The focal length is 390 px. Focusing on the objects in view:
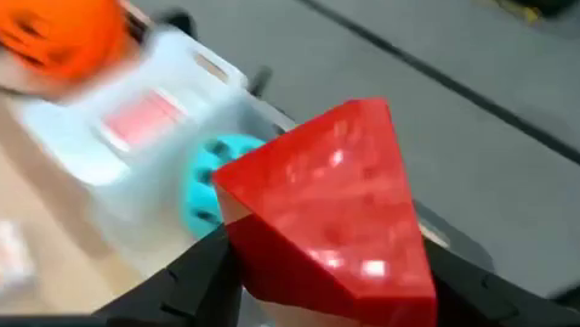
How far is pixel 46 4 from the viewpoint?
1.350 feet

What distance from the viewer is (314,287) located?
71 millimetres

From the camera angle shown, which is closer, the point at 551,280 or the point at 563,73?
the point at 551,280

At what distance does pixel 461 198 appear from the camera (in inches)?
60.18

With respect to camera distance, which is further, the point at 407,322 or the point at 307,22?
the point at 307,22

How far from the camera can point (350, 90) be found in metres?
1.836

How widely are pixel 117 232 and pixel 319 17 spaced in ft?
6.548

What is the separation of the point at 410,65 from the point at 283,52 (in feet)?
2.080

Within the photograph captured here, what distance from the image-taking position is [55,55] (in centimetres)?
46.6

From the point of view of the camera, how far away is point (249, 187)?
0.271ft

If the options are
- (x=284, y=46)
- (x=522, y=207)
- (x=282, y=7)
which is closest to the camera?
(x=522, y=207)

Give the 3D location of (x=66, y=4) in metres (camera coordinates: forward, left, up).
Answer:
(0.422, 0.245, 0.174)

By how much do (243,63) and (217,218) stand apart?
5.352 feet

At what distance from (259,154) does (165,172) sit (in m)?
0.315

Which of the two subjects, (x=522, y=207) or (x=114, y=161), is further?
(x=522, y=207)

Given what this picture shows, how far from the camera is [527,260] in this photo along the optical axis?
4.566 feet

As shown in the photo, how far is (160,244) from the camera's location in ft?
1.260

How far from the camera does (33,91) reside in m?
0.486

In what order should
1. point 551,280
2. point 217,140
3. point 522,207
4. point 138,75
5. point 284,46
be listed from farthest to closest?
point 284,46, point 522,207, point 551,280, point 138,75, point 217,140

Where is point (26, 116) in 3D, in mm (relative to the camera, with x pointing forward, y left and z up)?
(366, 253, 45)

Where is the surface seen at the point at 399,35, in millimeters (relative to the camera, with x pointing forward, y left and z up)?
(2122, -580, 675)

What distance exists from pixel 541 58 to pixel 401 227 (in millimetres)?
2469

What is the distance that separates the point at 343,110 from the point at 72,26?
1.507 ft
